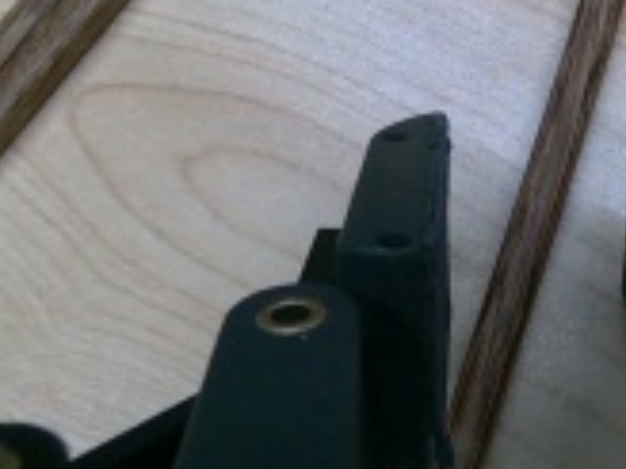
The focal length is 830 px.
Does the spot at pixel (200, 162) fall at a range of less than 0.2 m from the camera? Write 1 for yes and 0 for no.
1
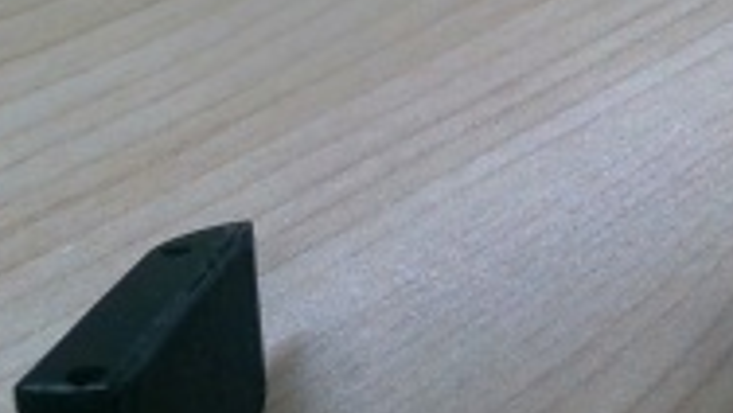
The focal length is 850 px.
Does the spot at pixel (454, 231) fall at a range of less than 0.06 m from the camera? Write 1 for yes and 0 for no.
0
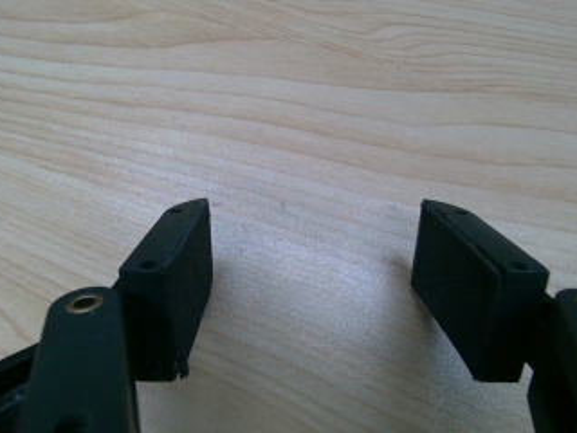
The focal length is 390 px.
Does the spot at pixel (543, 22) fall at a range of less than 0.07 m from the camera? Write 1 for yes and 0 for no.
0
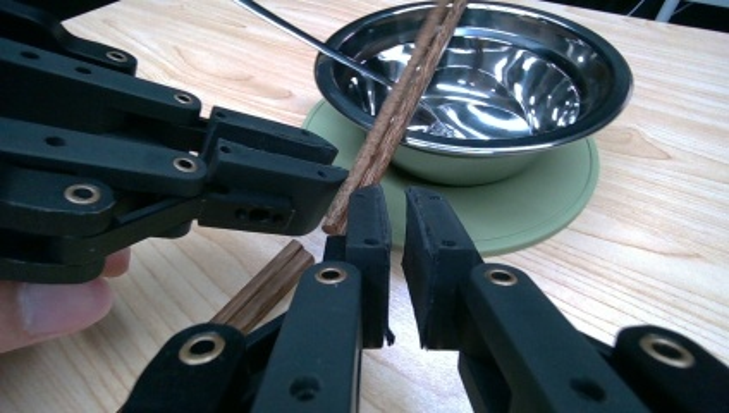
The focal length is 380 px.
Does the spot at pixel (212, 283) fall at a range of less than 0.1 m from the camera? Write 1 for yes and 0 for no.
0
